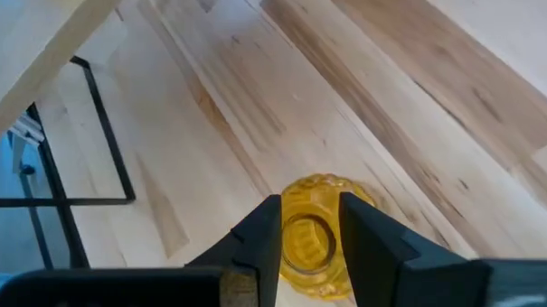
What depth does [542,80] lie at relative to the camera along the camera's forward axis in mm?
169

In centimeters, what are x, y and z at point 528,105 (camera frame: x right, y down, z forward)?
(15.2, -2.9, 17.0)

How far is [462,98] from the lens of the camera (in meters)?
0.186

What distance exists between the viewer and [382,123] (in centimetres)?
20.6

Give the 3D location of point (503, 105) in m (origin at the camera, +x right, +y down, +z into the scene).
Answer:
(0.141, -0.030, 0.176)

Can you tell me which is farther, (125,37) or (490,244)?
(125,37)

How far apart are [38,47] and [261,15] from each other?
0.177 m

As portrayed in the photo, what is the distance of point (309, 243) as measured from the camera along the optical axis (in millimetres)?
121

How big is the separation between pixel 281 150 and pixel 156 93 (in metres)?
0.160

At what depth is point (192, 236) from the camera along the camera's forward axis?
26.7 centimetres

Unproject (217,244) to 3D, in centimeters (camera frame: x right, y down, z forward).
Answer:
(-1.3, 2.1, 6.8)

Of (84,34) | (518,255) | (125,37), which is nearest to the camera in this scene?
(84,34)

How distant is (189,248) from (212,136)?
10.4 cm

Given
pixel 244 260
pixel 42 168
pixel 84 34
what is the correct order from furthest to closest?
pixel 42 168
pixel 84 34
pixel 244 260

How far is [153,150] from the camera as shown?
0.302m

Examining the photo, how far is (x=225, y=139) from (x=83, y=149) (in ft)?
0.668

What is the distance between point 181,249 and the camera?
27.0 cm

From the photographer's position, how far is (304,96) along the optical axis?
0.773 ft

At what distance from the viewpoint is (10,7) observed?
154mm

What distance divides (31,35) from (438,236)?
9.76 inches

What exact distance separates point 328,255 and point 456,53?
16.3cm

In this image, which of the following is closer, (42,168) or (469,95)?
(469,95)

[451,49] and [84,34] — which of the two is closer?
[84,34]
